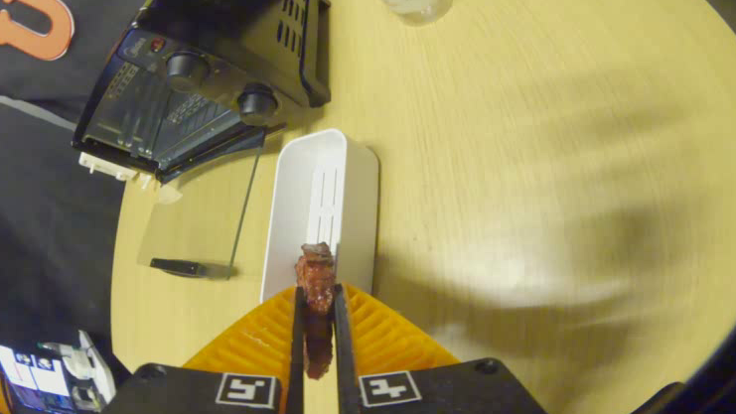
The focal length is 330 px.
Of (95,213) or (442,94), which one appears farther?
(95,213)

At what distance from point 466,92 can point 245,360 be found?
218 millimetres

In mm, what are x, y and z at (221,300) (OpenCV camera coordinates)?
(-154, 122, 312)

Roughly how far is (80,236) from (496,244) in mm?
1218

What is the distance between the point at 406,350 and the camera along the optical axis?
9.7 cm

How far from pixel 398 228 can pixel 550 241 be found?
0.101 meters

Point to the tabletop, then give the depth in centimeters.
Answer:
[548, 127], 16.9 centimeters

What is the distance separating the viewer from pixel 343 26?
301 mm

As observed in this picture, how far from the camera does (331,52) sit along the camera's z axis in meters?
0.302

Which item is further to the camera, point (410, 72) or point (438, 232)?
point (410, 72)

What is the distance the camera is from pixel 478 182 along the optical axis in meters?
0.193

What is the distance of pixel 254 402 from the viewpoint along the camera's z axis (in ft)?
0.195

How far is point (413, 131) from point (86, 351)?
138.6cm

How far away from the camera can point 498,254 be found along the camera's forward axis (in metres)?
0.175

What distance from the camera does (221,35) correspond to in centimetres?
18.2

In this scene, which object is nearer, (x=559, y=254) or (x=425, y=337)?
(x=425, y=337)

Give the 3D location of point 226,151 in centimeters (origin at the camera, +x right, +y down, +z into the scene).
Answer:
(-15.4, -6.7, 32.0)

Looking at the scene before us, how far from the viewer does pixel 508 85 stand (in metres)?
0.188
